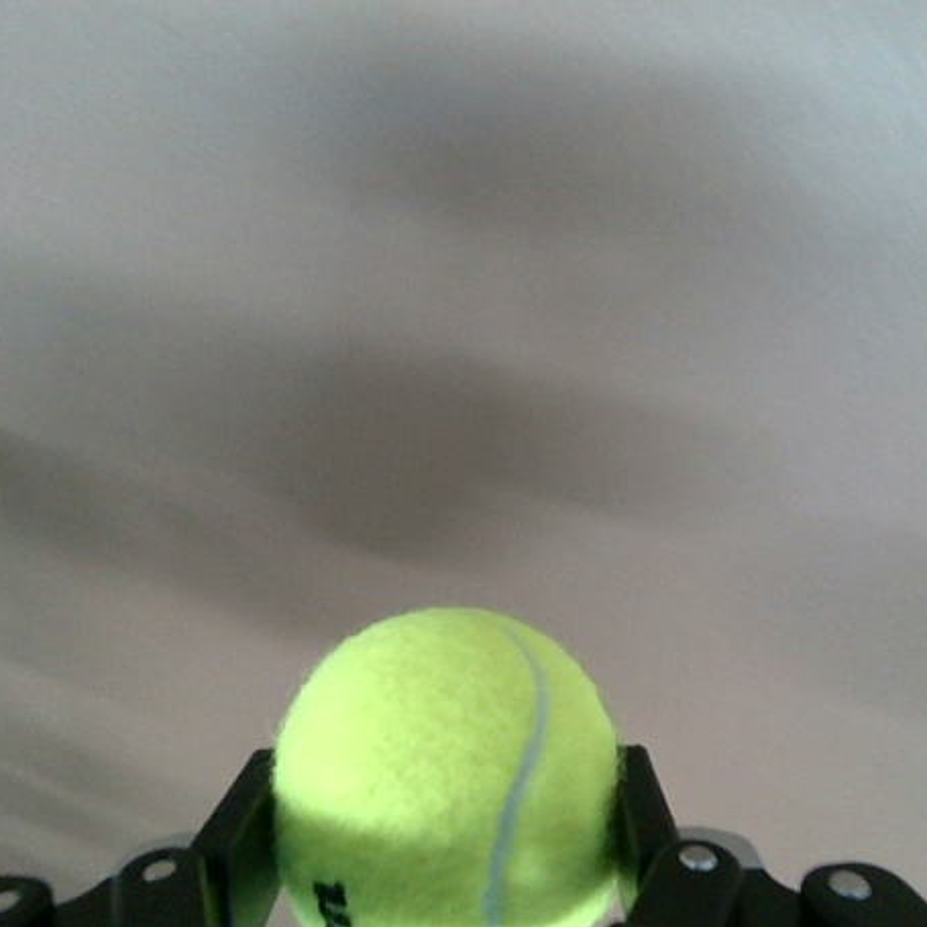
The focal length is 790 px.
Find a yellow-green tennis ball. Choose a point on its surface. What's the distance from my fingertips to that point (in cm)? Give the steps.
Where the fingertips would meet: pixel (450, 779), depth ≈ 16.4 cm
Yellow-green tennis ball: pixel (449, 748), depth ≈ 12.1 cm
Ahead = object depth − fingertip depth = 12.1 − 16.4 = -4.3 cm
Right of the fingertips ≈ 0.3 cm
Down from the fingertips ≈ -2.0 cm
Total distance = √(ahead² + right² + down²) = √((-4.3)² + 0.3² + (-2.0)²) = 4.8 cm
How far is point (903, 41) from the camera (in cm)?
19.7
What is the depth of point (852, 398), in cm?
23.7
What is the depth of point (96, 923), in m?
0.107
